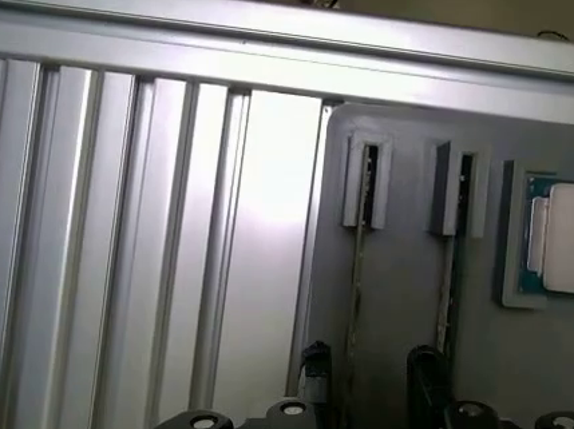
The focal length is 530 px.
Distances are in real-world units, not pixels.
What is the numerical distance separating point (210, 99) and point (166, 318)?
0.306 feet

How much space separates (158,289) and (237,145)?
0.069 metres

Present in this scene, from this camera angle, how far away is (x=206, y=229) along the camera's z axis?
0.222m

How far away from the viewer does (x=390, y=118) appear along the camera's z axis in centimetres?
20.9

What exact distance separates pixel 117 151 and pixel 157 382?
9.8 cm

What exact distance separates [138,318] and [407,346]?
0.111 m

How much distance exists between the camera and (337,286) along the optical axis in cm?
21.0

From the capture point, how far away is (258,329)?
220 millimetres

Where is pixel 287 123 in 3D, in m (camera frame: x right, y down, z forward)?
(0.000, -0.038, 0.220)

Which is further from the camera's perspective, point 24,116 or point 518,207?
point 24,116

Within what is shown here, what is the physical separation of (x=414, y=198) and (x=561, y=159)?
6.1 centimetres

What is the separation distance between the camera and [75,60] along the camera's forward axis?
22.4 cm

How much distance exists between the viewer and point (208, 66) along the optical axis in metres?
0.221

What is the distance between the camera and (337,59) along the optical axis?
0.223 metres

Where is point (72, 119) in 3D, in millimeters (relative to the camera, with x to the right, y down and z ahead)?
(-88, -39, 224)

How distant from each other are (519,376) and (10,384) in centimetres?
20.9

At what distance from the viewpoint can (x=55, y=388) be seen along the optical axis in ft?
0.737

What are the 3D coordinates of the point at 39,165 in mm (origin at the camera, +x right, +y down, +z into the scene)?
(-103, -21, 227)

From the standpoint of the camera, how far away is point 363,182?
18.4cm

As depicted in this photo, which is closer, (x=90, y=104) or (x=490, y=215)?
(x=490, y=215)
